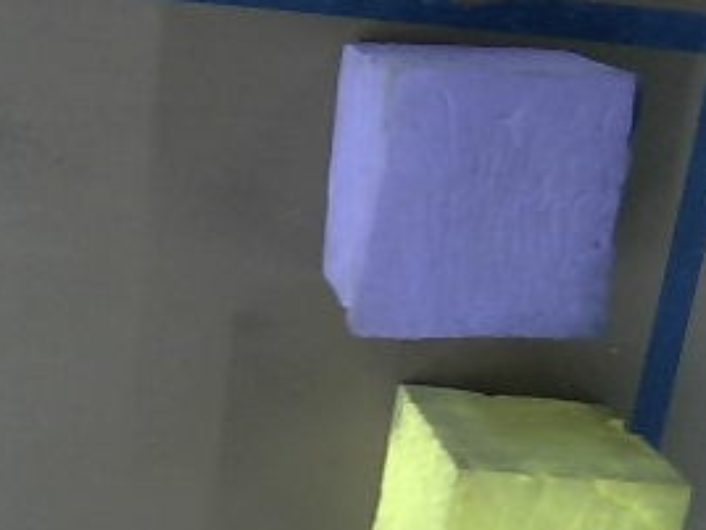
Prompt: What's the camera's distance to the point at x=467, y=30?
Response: 328 mm

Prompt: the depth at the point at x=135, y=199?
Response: 323 mm

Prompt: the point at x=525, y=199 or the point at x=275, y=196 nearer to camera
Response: The point at x=525, y=199

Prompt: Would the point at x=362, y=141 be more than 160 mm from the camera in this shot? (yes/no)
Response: Yes

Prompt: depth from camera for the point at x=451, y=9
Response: 326 mm

